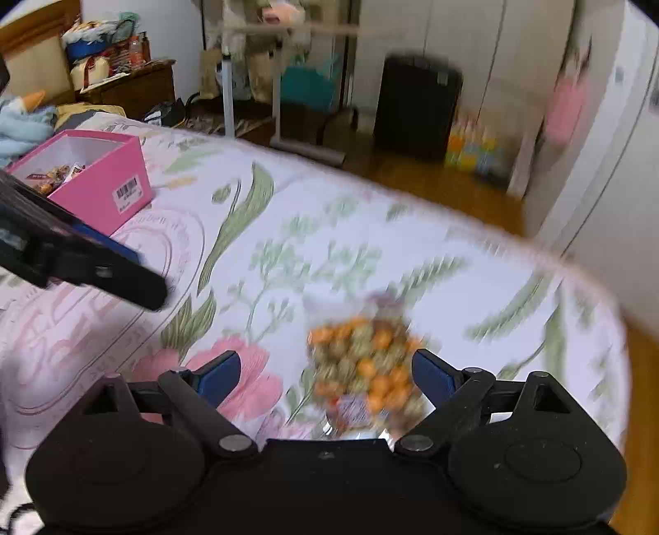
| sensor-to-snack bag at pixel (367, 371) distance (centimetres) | 21.9 |
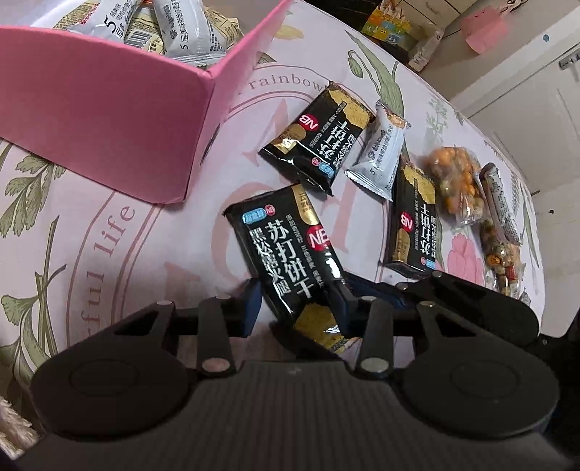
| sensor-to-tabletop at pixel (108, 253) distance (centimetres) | 12.8 |
